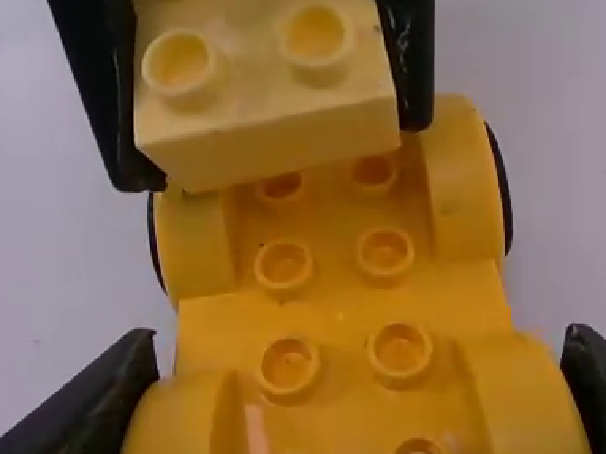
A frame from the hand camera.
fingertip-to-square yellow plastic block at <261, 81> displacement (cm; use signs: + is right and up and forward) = (-1, +4, +0)
